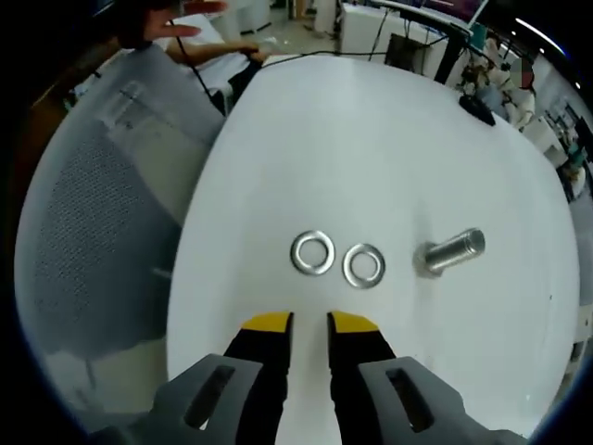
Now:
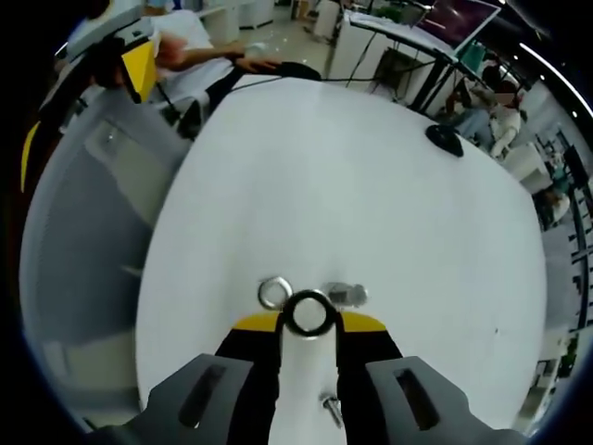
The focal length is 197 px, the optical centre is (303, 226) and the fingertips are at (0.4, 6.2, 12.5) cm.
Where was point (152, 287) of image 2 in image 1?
[182, 289]
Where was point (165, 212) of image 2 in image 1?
[198, 194]
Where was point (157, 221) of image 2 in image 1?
[189, 208]
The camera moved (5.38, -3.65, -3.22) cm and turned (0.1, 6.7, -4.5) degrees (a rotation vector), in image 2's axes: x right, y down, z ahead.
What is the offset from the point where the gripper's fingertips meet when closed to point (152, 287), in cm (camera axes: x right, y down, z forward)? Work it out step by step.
In image 1: (182, 289)
Lens distortion: too large to triangulate
Depth ≈ 17.1 cm
Right of the camera ≈ -17.6 cm
Down from the camera ≈ 7.2 cm
From the fingertips = (right, down, depth) − fingertips = (-17.6, 7.2, 17.1) − (0.4, 6.2, 12.5) = (-18.0, 1.0, 4.6) cm
Between the fingers? no
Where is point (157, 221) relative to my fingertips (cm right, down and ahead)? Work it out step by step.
In image 1: (189, 208)
Lens distortion: too large to triangulate
Depth ≈ 19.9 cm
Right of the camera ≈ -18.4 cm
Down from the camera ≈ -0.7 cm
From the fingertips = (right, down, depth) − fingertips = (-18.4, -0.7, 19.9) − (0.4, 6.2, 12.5) = (-18.8, -6.9, 7.4) cm
Between the fingers? no
